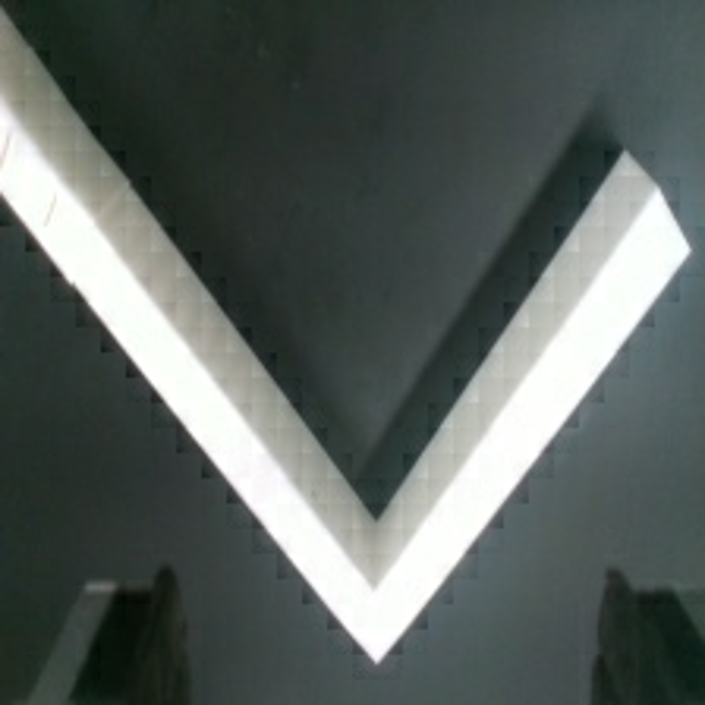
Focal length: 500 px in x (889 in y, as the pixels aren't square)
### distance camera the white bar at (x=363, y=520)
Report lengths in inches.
approx. 9.6 inches

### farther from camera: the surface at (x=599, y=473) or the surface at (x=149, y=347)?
the surface at (x=599, y=473)

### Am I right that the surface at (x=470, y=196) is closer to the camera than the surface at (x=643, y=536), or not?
yep

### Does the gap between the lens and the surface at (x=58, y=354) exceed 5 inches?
yep

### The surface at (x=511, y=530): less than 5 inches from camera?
nope

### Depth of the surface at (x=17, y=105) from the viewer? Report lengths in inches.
approx. 7.6 inches

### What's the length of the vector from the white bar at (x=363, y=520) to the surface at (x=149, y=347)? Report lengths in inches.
approx. 4.3 inches

